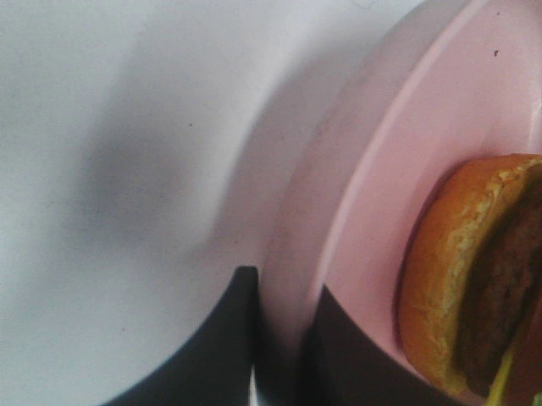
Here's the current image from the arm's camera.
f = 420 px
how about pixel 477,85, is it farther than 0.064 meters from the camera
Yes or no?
Yes

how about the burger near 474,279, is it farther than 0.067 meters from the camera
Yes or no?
Yes

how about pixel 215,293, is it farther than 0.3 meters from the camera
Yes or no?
No

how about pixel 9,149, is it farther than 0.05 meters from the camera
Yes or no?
Yes

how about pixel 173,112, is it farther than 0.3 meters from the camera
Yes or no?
No

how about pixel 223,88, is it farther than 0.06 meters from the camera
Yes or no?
Yes

